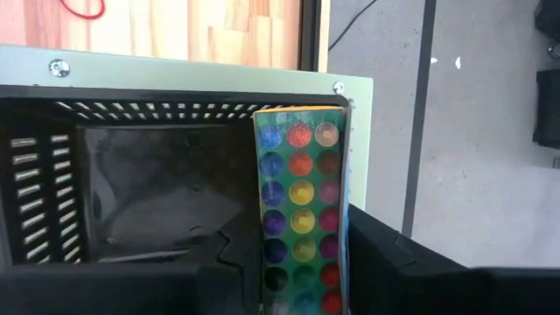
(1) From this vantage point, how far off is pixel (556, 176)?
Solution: 187.9 cm
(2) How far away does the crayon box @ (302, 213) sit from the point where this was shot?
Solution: 8.2 cm
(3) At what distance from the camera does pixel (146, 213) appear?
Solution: 17.1 cm
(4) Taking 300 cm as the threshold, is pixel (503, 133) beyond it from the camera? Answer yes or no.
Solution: no
